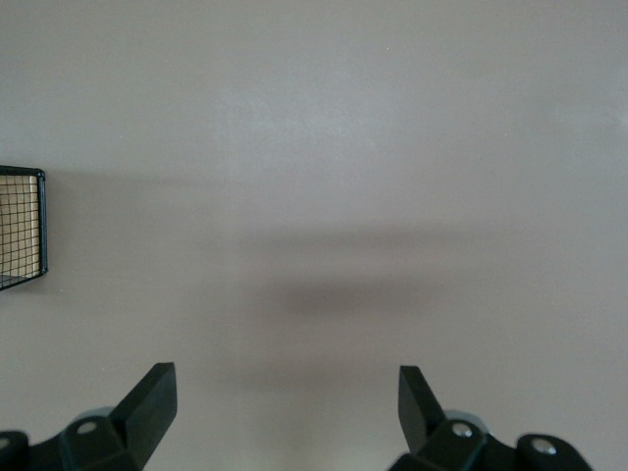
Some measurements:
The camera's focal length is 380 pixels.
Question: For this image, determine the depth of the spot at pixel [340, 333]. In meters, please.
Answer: 0.574 meters

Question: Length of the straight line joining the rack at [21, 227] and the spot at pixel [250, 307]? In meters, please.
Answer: 0.345 meters

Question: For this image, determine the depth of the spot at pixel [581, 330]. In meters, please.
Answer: 0.565 meters

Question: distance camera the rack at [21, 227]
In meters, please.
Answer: 0.535 meters

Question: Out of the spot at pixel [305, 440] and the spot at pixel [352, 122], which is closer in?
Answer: the spot at pixel [352, 122]

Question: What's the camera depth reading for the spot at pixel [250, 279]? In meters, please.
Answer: 0.564 meters

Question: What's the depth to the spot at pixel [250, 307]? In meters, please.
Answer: 0.571 meters

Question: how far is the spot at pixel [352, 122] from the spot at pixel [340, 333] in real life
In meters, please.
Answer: 0.308 meters

